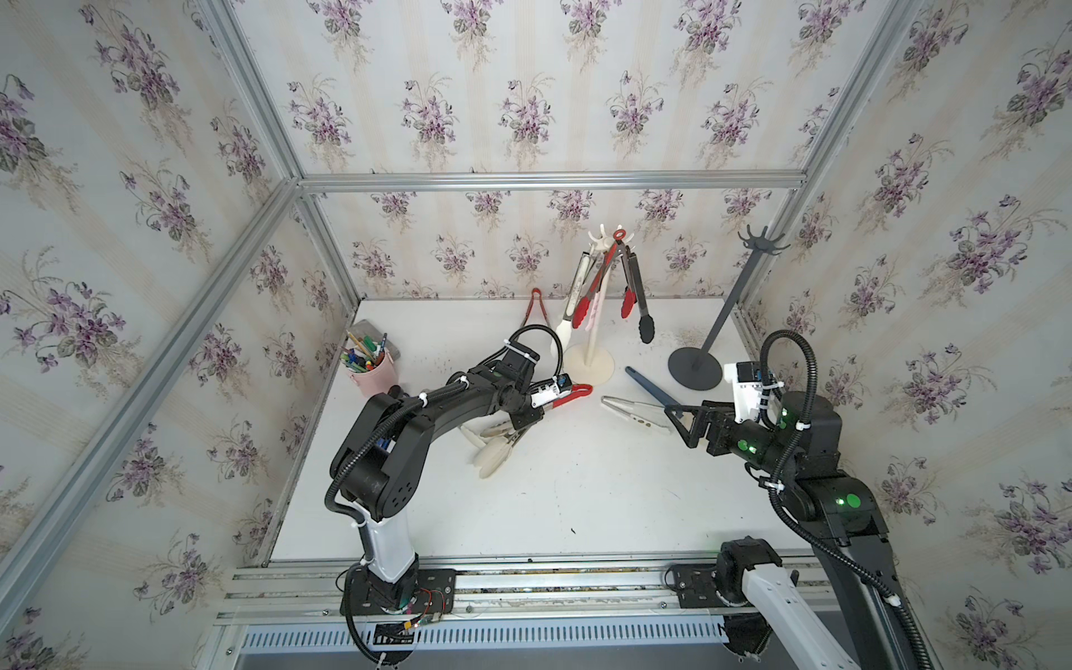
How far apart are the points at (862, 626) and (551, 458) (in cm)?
58.0
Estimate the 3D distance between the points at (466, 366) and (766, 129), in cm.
89.8
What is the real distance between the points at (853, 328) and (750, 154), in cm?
45.5
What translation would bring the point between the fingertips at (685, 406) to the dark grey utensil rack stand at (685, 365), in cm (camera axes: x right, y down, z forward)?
14.6, -4.4, 40.2
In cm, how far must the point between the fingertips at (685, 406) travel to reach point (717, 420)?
10.2
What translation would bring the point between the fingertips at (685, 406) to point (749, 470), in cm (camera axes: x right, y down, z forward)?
5.8, 7.7, -10.1
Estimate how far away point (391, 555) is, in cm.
59.4
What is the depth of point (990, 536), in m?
0.617
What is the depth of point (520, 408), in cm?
80.6
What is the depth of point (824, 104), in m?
0.868
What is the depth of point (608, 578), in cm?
76.4
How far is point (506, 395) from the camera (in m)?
0.694
